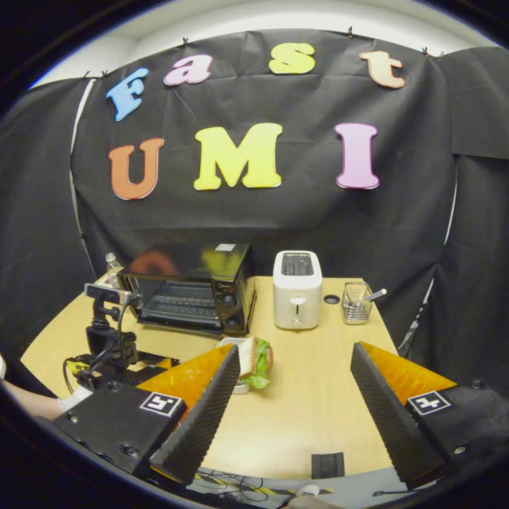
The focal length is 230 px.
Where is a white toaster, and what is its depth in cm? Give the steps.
Location: (298, 271)
Endpoints: (273, 289), (321, 289)
Apparent span = 321 - 273 = 48 px
Physical span ≈ 10.7 cm
Depth = focal length · physical span / apparent span = 230 · 10.7 / 48 = 51.3 cm
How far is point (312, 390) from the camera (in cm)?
36.9
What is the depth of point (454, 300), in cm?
70.5
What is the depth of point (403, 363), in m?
0.100
